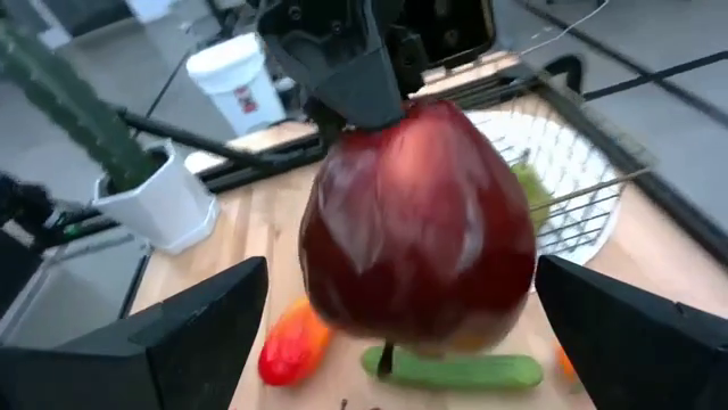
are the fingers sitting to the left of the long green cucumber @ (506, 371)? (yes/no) yes
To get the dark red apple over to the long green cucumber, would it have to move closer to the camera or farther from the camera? farther
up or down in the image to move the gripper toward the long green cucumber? down
